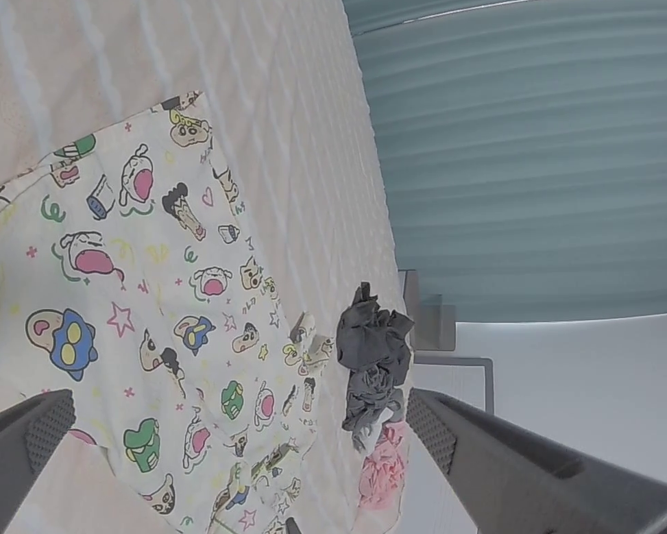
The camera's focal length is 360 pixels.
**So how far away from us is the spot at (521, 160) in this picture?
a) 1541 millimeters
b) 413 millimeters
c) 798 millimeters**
a)

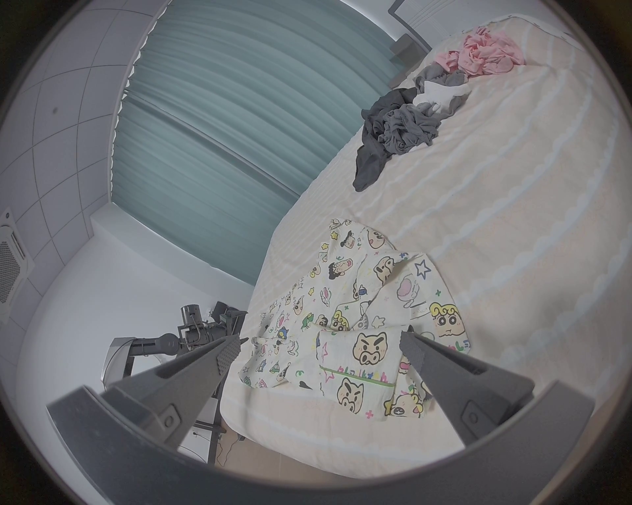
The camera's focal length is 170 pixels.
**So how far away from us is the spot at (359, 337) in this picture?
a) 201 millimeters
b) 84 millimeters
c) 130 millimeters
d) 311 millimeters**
a)

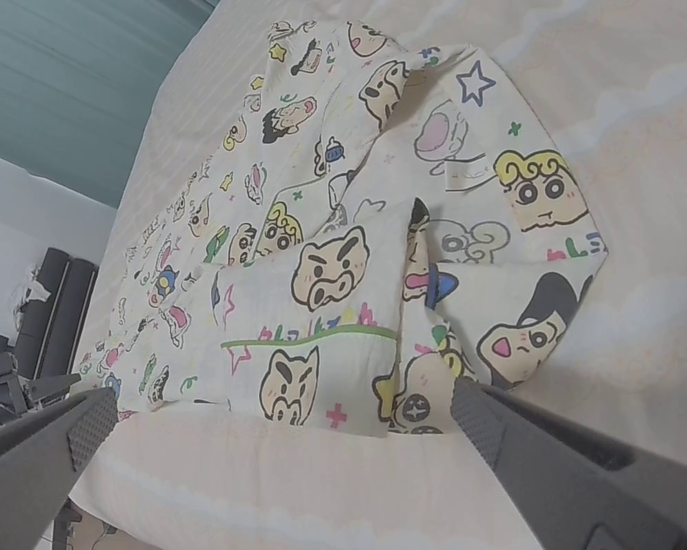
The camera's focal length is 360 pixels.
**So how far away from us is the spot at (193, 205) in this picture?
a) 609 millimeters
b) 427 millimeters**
b)

